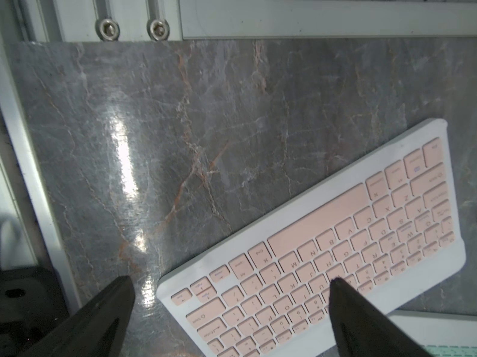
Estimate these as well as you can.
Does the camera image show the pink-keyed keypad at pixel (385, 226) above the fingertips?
yes

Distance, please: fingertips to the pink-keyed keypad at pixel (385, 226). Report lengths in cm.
14

